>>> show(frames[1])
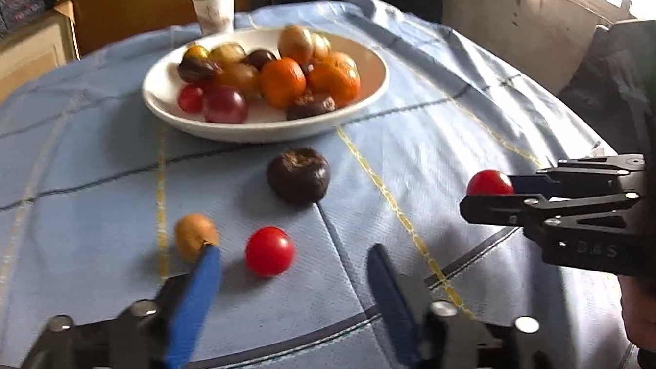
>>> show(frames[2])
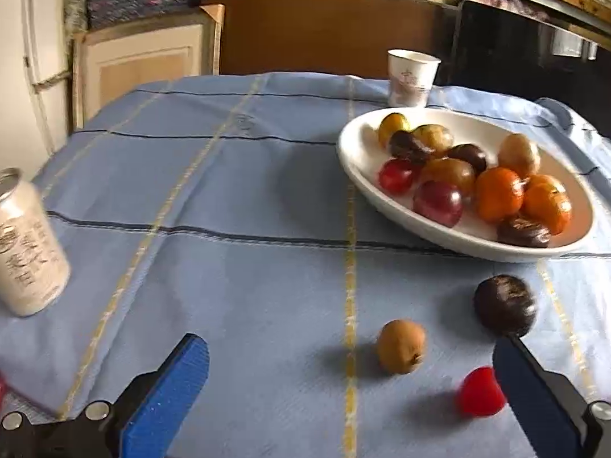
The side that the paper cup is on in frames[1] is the left.
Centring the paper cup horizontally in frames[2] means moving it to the left.
